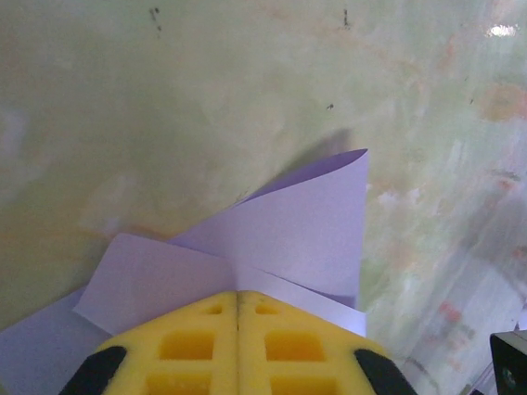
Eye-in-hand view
Is the paper sheet located at (296, 231) leftward or rightward of the gripper? Reply in plain English.
=> Horizontally, the paper sheet located at (296, 231) is offset from the gripper to the right.
What is the up/down distance the TCP must travel in the tool frame to align with the paper sheet located at (296, 231)? Round it. Reply in plain English.
=> In the tool frame, the up-or-down offset from the tool line to the paper sheet located at (296, 231) is 1 cm up.
How far ahead of the fingertips is the paper sheet located at (296, 231), measured along the gripper's pointing direction? Round it. Reply in plain English.
=> The paper sheet located at (296, 231) lies ahead of the gripper tips, along the gripper axis, by 1 cm.
